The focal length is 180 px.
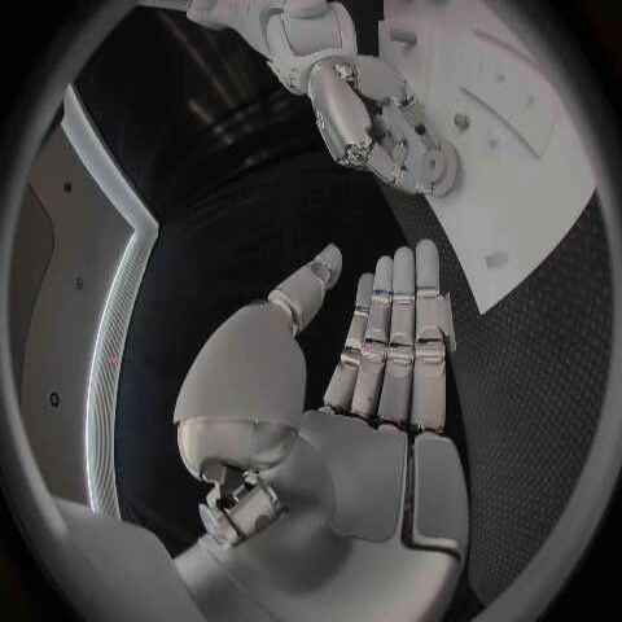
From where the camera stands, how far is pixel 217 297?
0.801m

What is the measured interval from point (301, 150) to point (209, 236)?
2.771 ft

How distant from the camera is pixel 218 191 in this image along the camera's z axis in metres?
1.220

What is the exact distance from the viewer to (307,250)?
0.793 m

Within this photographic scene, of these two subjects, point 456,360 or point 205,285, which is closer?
point 456,360

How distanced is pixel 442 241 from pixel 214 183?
1564 mm

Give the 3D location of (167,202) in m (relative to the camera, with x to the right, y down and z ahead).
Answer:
(-1.274, -0.759, 1.119)

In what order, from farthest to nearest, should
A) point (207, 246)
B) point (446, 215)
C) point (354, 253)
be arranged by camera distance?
point (207, 246)
point (354, 253)
point (446, 215)

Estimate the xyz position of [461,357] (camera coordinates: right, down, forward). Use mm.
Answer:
(255, 63, 238)

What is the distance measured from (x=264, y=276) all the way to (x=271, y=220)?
0.306m

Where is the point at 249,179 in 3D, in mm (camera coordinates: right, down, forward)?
(-494, -812, 1167)

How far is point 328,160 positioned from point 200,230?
3.238 feet

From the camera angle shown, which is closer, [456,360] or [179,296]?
[456,360]

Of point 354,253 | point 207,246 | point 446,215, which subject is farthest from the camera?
point 207,246

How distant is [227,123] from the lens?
849 mm

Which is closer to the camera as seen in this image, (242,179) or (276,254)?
(276,254)

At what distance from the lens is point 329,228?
81.8 centimetres

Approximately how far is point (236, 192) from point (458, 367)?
145.1cm

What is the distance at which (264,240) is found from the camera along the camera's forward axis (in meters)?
0.873

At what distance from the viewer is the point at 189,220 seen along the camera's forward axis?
116.4cm

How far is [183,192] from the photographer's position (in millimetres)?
1116

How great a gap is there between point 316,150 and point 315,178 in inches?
13.48

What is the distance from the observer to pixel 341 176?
0.965 meters
